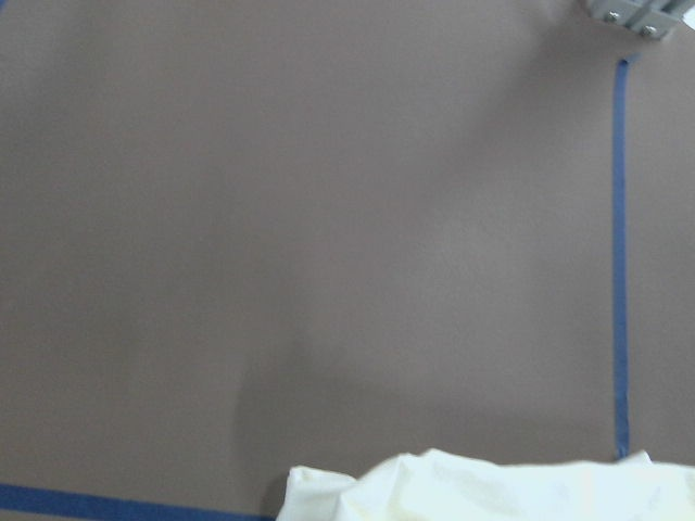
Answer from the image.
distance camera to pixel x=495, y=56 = 352 millimeters
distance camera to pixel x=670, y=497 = 283 millimeters
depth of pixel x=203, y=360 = 248 millimeters
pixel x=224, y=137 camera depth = 284 millimeters
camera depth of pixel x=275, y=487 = 240 millimeters
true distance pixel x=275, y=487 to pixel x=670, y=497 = 222 millimeters
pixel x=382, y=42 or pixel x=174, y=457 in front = pixel x=174, y=457
